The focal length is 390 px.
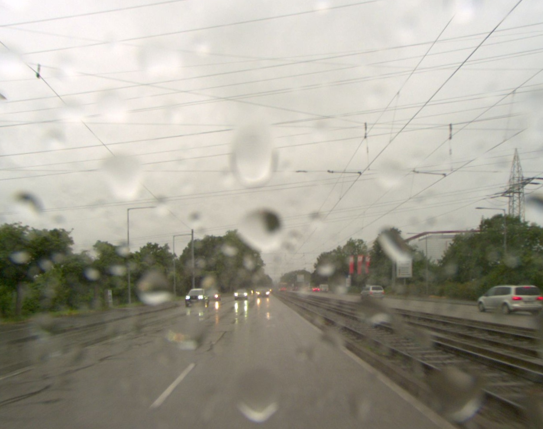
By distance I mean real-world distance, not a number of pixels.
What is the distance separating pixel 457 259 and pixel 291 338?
4816cm

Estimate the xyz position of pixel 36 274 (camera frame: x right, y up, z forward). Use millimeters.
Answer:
(-11819, -3040, 19372)

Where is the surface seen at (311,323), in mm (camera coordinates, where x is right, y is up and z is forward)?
(1667, -4677, 16240)

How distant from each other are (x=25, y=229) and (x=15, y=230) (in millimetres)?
511

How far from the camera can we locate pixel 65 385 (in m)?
6.69

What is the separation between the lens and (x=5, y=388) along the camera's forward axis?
658 cm

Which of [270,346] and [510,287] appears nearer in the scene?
[270,346]

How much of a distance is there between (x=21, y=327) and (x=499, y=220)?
175ft

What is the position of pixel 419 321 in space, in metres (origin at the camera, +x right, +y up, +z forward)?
(7.09, -5.19, 18.38)

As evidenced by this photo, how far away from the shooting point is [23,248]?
57.0 feet

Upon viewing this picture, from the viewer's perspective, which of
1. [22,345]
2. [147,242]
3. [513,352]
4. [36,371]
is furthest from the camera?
[147,242]

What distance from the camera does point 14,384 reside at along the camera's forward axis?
675 cm

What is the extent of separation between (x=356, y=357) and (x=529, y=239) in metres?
49.3

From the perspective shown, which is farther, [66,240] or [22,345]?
[66,240]

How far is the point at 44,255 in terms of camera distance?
18.7 m

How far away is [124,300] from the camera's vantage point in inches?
1393

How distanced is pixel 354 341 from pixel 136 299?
3260 cm

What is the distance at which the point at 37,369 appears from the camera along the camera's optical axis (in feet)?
26.6

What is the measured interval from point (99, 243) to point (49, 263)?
1017 cm

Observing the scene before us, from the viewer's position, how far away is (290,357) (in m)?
8.77

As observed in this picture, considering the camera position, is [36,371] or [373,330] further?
[373,330]

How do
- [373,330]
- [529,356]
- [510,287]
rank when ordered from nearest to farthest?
1. [529,356]
2. [373,330]
3. [510,287]

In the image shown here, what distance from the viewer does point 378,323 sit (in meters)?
17.0
